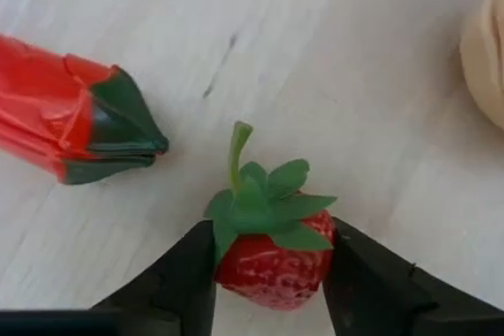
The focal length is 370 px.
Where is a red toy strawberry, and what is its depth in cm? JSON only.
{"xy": [273, 221], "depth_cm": 8.7}
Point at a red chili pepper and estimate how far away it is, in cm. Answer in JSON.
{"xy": [55, 106], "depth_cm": 8.0}
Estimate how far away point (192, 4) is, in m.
0.109
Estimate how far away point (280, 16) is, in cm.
11.0
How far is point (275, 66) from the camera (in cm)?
11.0
